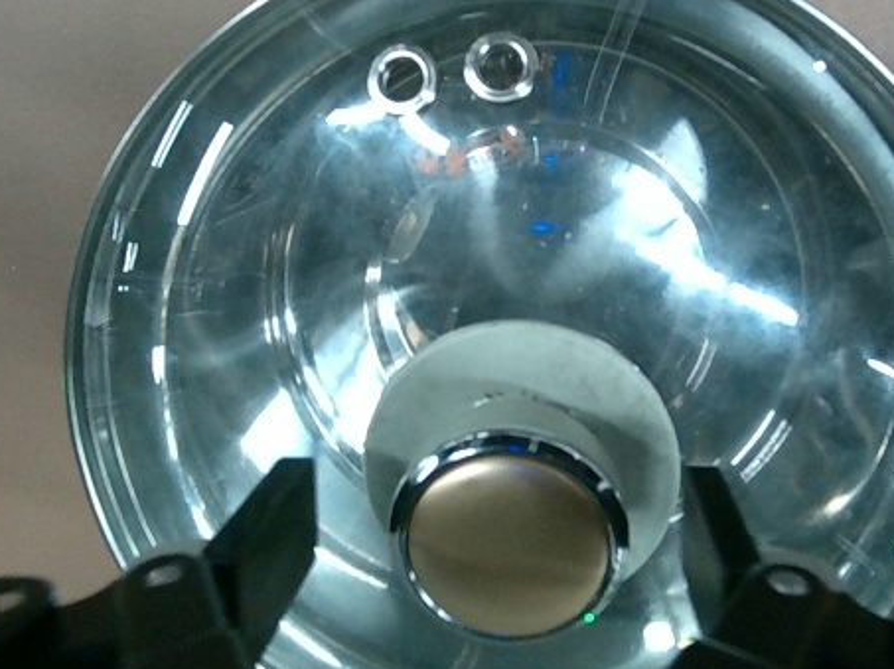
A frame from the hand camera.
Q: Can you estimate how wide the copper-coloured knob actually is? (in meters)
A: 0.038
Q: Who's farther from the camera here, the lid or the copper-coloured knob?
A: lid
